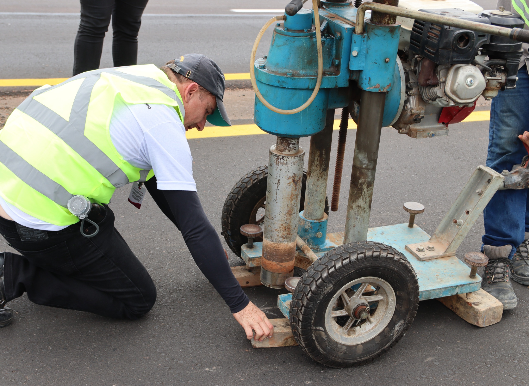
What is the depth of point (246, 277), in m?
2.61
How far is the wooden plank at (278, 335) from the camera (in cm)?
220.1
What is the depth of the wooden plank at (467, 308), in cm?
240.2
